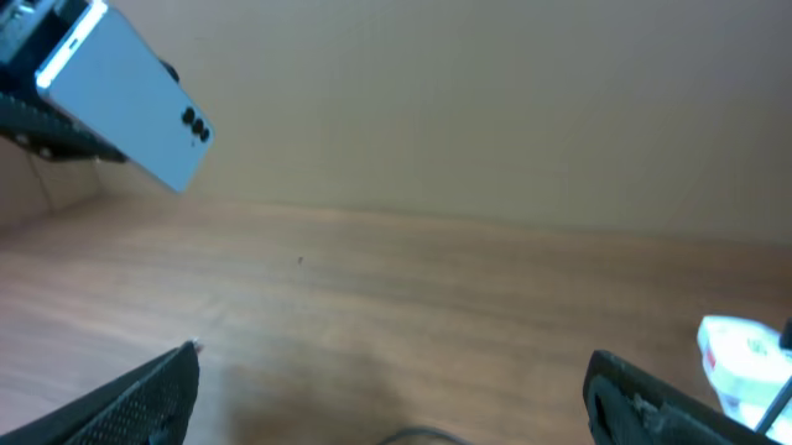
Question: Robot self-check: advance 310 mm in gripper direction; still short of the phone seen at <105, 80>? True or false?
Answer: false

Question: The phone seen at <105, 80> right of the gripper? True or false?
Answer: false

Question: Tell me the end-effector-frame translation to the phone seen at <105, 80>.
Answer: 183 mm left; 48 mm up; 193 mm forward

